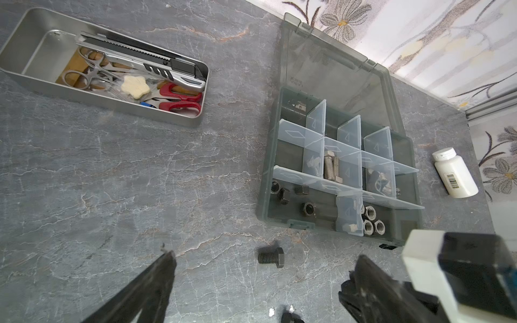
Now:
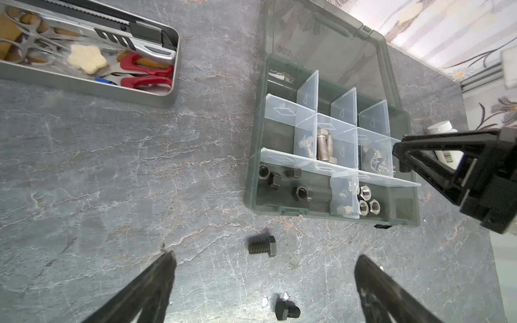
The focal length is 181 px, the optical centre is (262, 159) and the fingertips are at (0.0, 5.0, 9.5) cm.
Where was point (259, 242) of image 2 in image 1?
[268, 253]
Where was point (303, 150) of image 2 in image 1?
[311, 169]
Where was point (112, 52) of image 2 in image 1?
[154, 81]
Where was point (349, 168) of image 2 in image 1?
[354, 188]
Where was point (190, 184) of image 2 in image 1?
[209, 194]
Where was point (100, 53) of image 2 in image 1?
[145, 82]
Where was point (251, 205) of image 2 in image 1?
[263, 216]
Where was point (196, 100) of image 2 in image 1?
[219, 121]
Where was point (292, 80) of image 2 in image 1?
[302, 106]
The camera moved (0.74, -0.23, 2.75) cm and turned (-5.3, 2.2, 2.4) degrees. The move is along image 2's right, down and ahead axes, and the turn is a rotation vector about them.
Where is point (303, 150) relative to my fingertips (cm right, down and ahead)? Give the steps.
Same point in image 1: (311, 169)
Lens distortion: small
With the camera's turn undone = (311, 169) rotated by (5.3, -2.2, -2.4) degrees = (304, 150)
Parallax in x = 304 - 303 = 1 px, too small to triangulate
Depth ≈ 25.4 cm
Right of the camera = (x - centre x) * depth / focal length = (303 - 262) * 25.4 / 181 = 5.8 cm
Down from the camera = (y - centre y) * depth / focal length = (150 - 159) * 25.4 / 181 = -1.3 cm
Offset = (right, down, depth) - fingertips = (5.8, -1.3, 25.4) - (0.0, 5.0, 9.5) = (5.8, -6.3, 15.9) cm
If I closed now, would that point be between the fingertips? no
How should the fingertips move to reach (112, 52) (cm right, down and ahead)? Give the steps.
Same point in image 1: (154, 81)
Lens distortion: small
With the camera's turn undone = (154, 81) rotated by (5.3, -2.2, -2.4) degrees = (135, 63)
Parallax in x = 135 - 112 = 23 px
Pixels from centre = 135 - 262 = -127 px
Depth = (focal length * move right - pixels from centre * move ahead) / parallax = (181 * 0.74 - (-127) * 2.75) / 23 = (133.94 - (-349.25)) / 23 = 483.19 / 23 = 21.0 cm
Right of the camera ≈ -17.5 cm
Down from the camera ≈ -11.8 cm
Offset = (right, down, depth) - fingertips = (-17.5, -11.8, 21.0) - (0.0, 5.0, 9.5) = (-17.5, -16.8, 11.5) cm
If I closed now, would that point be between the fingertips? no
